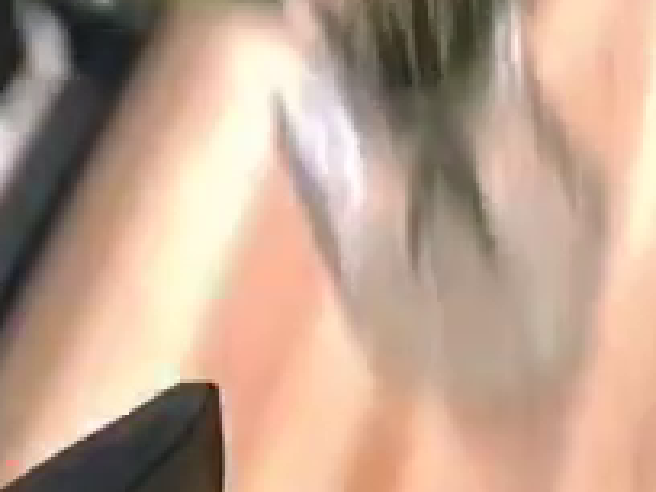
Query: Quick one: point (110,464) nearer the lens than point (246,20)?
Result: Yep.
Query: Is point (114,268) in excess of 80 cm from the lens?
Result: Nope.
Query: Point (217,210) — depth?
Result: Approximately 36.0 cm.
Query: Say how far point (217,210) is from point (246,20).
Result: Approximately 8.6 cm.
